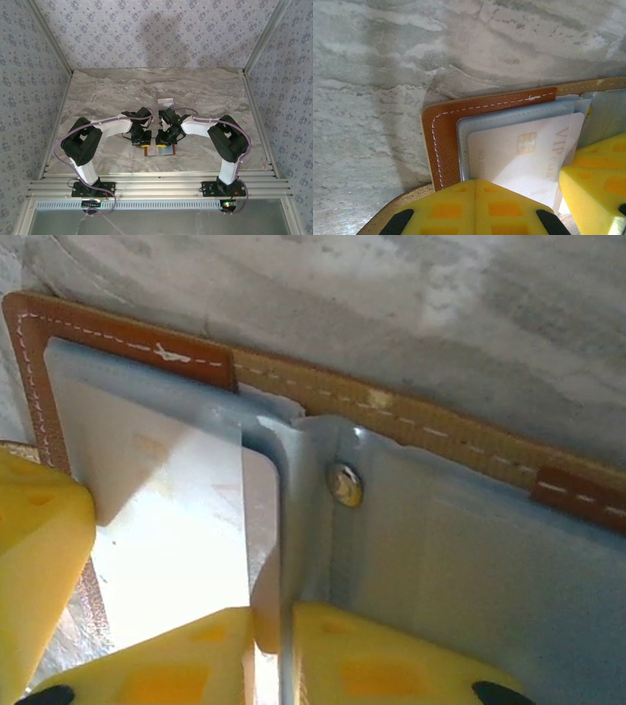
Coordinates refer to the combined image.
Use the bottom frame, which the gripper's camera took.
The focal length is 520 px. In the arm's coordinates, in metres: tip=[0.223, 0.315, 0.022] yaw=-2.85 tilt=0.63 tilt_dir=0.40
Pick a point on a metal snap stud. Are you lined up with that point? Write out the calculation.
Metal snap stud: pixel (343, 484)
Spot straight below the gripper: (273, 627)
Offset right in the image ≈ 0.010 m
Offset up in the image ≈ 0.034 m
Image right, in the arm's axes = (cos(yaw), sin(yaw)) = (cos(-2.85), sin(-2.85)) = (-0.958, -0.287)
Image up, in the arm's axes = (-sin(yaw), cos(yaw)) = (0.287, -0.958)
Move = offset right × image right + offset up × image up = 0.010 × (-0.958, -0.287) + 0.034 × (0.287, -0.958) = (0.000, -0.035) m
Target = tip + move = (0.223, 0.315) + (0.000, -0.035) = (0.223, 0.280) m
Length of the move = √(0.000² + (-0.035)²) = 0.035 m
Lined up (within 0.02 m)? 0.035 ≥ 0.02, so no
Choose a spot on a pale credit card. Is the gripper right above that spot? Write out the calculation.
Pale credit card: pixel (265, 509)
Spot straight below the gripper: (273, 627)
Offset right in the image ≈ 0.000 m
Offset up in the image ≈ 0.027 m
Image right, in the arm's axes = (cos(yaw), sin(yaw)) = (cos(-2.85), sin(-2.85)) = (-0.958, -0.287)
Image up, in the arm's axes = (-sin(yaw), cos(yaw)) = (0.287, -0.958)
Move = offset right × image right + offset up × image up = 0.000 × (-0.958, -0.287) + 0.027 × (0.287, -0.958) = (0.008, -0.026) m
Target = tip + move = (0.223, 0.315) + (0.008, -0.026) = (0.231, 0.289) m
Length of the move = √(0.008² + (-0.026)²) = 0.027 m
Lined up (within 0.02 m)? 0.027 ≥ 0.02, so no
